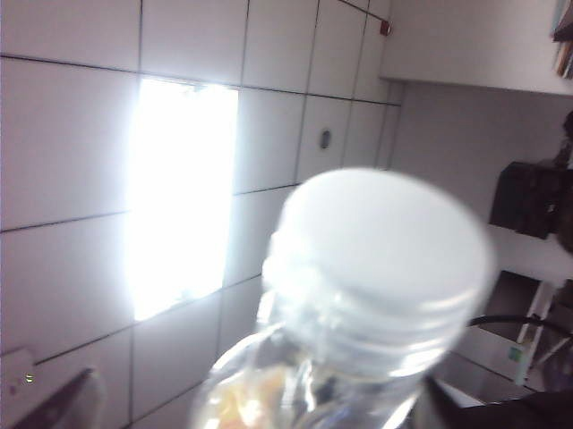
Query: How much distance separates the camera from the surface at (81, 24), in m?
Result: 1.32 m
Query: In this image, is the surface at (552, 202) over 1 m away from the camera?
Result: yes
Query: Give the depth of the surface at (26, 300) relative to the camera. Give it in m.
Result: 1.40 m
Query: What is the depth value of the surface at (138, 38), in m?
Result: 1.47 m
Query: Work out how far the surface at (497, 276) is from the camera's viewpoint. Give it in m.
Result: 3.02 m
Query: How far are the surface at (138, 38) and the surface at (497, 276) from each other, in m?
Result: 2.81 m
Query: If you stretched a string from the surface at (552, 202) straight to the surface at (26, 300), how long would it be, in m?
Result: 2.89 m
